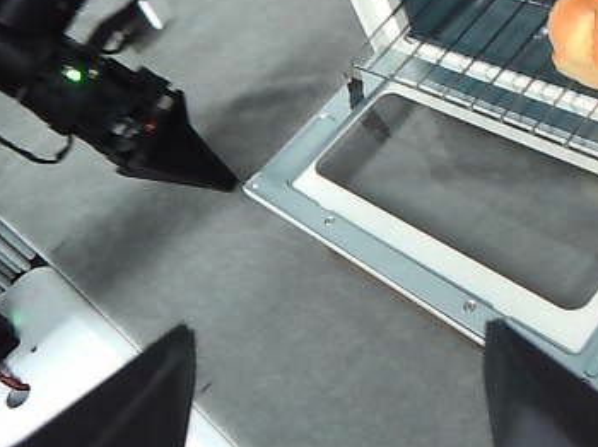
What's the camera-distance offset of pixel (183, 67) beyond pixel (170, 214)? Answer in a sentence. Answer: Depth difference is 0.115 metres.
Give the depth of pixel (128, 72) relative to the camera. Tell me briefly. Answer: Close to 0.521 metres.
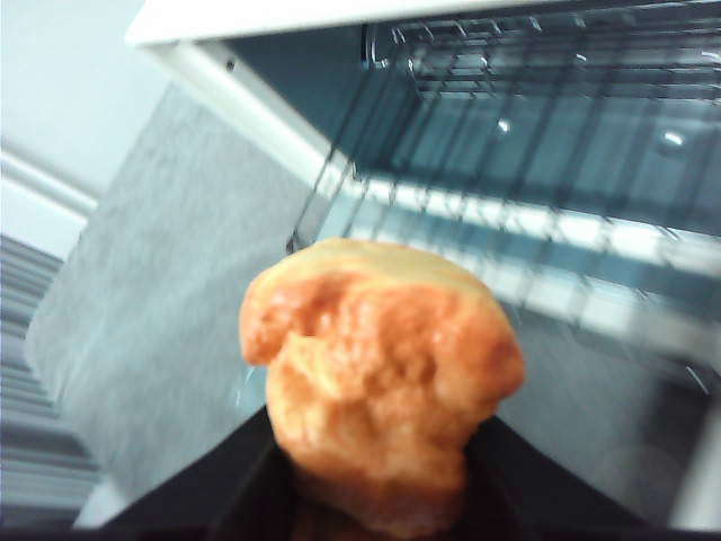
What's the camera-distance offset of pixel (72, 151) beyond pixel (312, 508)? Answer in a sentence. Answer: Depth difference is 1.172 metres.
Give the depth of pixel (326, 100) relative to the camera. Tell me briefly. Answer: Close to 0.329 metres.
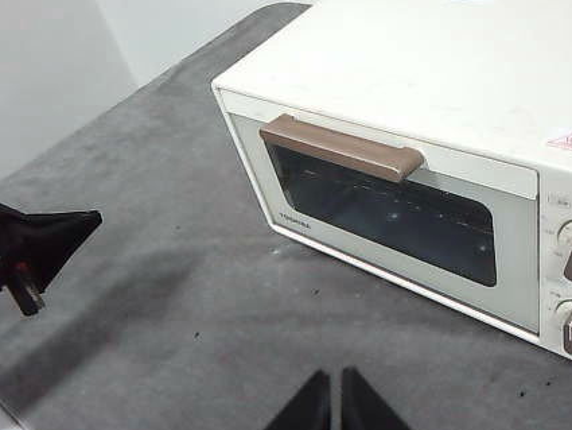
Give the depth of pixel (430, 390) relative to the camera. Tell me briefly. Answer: Close to 0.479 metres.
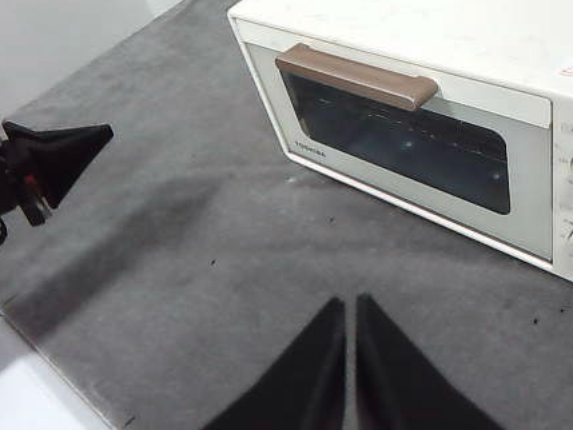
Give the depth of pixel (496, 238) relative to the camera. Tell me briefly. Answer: Close to 0.487 metres.
